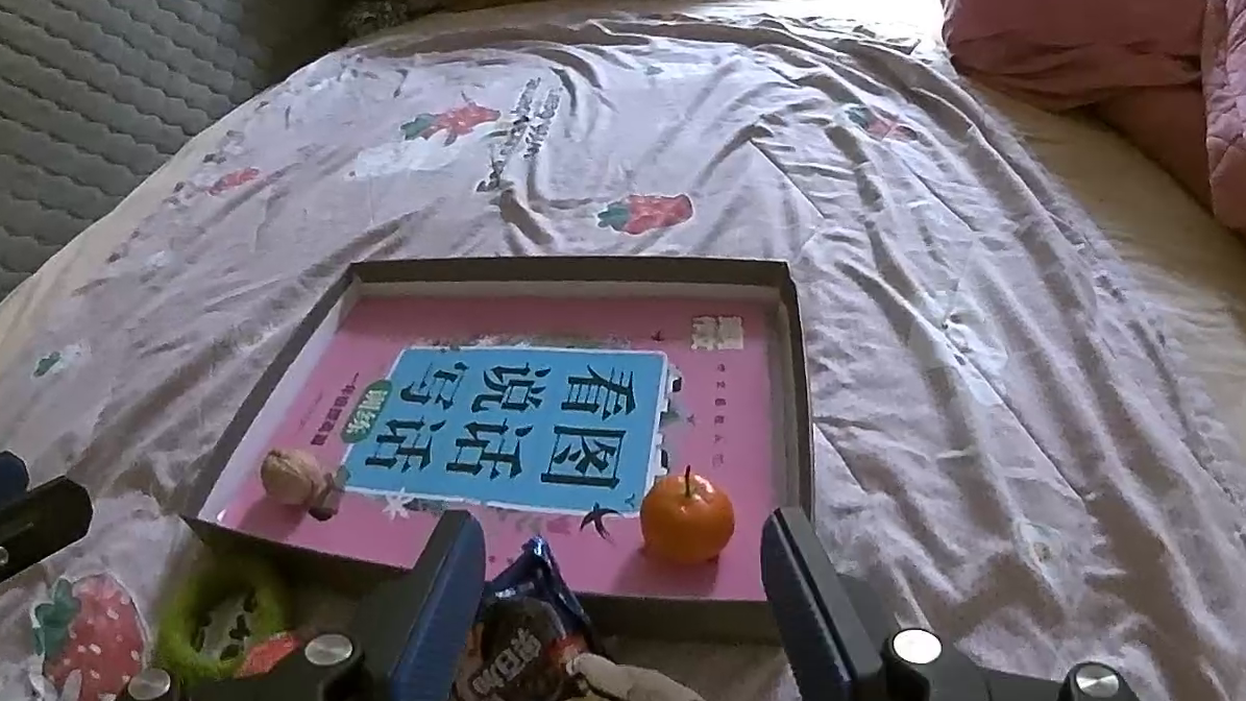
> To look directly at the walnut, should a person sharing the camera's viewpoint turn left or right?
Left.
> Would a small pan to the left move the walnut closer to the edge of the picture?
No.
